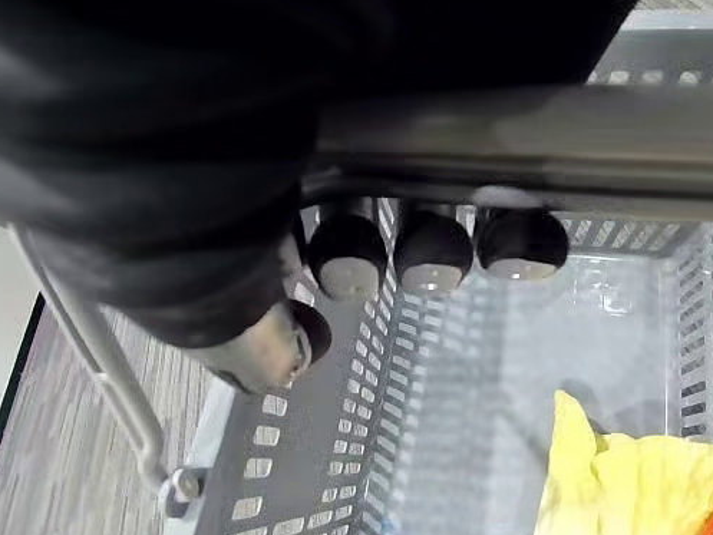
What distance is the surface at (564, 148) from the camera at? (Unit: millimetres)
68 mm
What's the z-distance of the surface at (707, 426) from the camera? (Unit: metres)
0.25 m
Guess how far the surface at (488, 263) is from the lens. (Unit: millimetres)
93 mm
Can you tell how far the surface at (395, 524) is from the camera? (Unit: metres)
0.29 m
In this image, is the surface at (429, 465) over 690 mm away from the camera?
no
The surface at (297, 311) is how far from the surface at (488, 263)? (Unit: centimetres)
5 cm
